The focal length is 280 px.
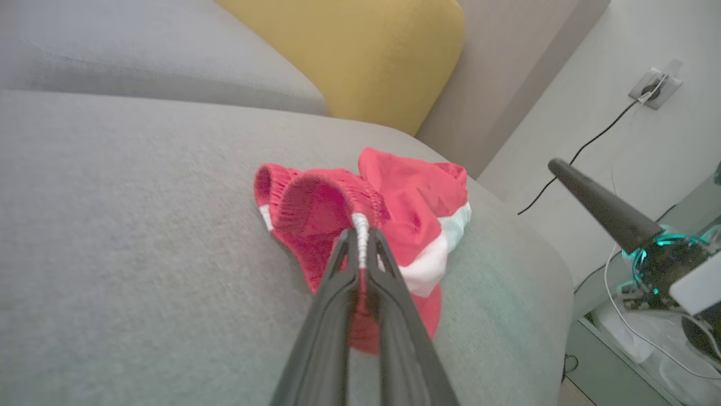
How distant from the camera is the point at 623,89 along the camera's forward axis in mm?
774

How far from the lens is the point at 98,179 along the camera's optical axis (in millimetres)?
164

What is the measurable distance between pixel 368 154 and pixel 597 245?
102.0cm

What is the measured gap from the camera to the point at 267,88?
56.4 centimetres

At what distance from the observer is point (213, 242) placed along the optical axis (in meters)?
0.166

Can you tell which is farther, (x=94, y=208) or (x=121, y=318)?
(x=94, y=208)

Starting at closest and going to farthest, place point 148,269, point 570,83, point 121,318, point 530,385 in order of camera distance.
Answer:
point 121,318 → point 148,269 → point 530,385 → point 570,83

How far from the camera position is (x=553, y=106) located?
89.4cm

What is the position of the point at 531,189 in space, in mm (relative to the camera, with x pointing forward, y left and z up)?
(979, -615, 91)

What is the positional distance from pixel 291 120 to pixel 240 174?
187 millimetres

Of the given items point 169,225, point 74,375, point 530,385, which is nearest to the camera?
point 74,375

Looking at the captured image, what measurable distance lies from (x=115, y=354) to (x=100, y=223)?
76 millimetres

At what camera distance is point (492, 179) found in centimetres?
105.8

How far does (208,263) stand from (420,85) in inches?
29.64

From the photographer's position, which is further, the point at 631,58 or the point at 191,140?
the point at 631,58

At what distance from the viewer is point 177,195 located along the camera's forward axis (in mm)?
181

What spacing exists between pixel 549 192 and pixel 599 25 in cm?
52.1

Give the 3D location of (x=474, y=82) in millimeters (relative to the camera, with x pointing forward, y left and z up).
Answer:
(801, -335, 392)

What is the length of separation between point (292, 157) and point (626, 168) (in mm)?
1024

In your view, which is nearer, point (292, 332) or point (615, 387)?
point (292, 332)

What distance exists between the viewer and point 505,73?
744 millimetres

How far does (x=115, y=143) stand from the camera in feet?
0.645

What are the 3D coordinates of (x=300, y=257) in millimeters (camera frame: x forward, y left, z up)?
(173, 38, -27)
